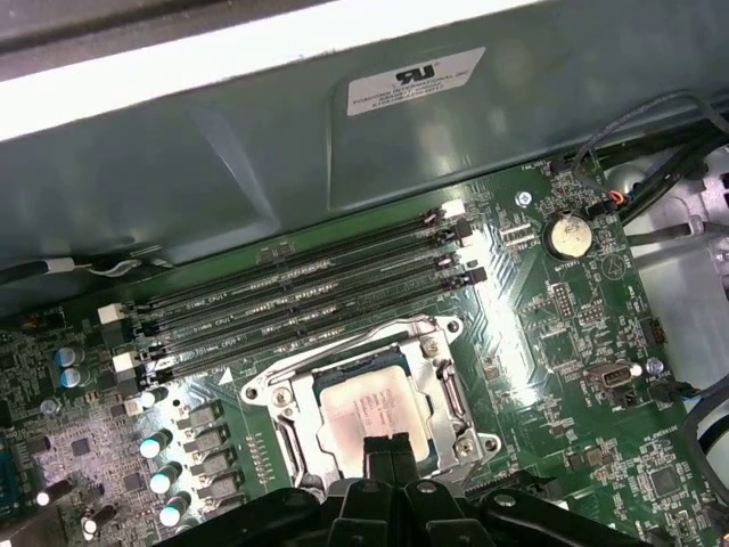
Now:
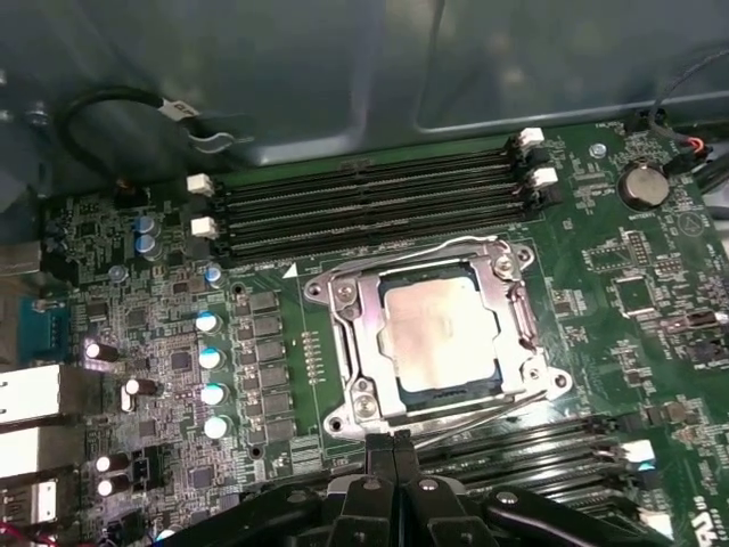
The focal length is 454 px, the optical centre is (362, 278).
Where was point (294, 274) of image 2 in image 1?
[229, 379]
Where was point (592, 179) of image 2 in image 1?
[518, 232]
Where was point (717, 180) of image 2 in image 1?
[644, 205]
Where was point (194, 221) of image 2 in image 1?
[115, 358]
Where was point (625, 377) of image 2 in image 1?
[550, 430]
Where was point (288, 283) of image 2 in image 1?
[225, 389]
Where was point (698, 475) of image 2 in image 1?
[612, 506]
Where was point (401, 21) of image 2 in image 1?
[288, 172]
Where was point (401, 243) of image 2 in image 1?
[331, 331]
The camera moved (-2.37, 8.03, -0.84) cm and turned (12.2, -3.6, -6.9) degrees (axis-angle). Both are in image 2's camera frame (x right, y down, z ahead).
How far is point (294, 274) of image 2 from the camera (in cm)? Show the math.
Same point in image 1: (229, 379)
Lens distortion: small
Without the rotation = (229, 379) rotated by (-12.2, 3.6, 6.9) degrees = (234, 468)
Parallax in y = 468 - 274 = 194 px
Pixels from centre = 468 - 278 = 190 px
Depth = (focal length × move down - pixels from centre × move ahead) / parallax = (454 × 8.03 - 190 × (-0.84)) / 194 = (3645.62 - (-159.6)) / 194 = 3805.22 / 194 = 19.6 cm
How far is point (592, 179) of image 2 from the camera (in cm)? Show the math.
Same point in image 1: (518, 232)
Lens distortion: small
Without the rotation = (518, 232) rotated by (-12.2, 3.6, 6.9) degrees = (550, 350)
Parallax in y = 350 - 179 = 171 px
Pixels from centre = 350 - 278 = 72 px
Depth = (focal length × move down - pixels from centre × move ahead) / parallax = (454 × 8.03 - 72 × (-0.84)) / 171 = (3645.62 - (-60.48)) / 171 = 3706.1 / 171 = 21.7 cm
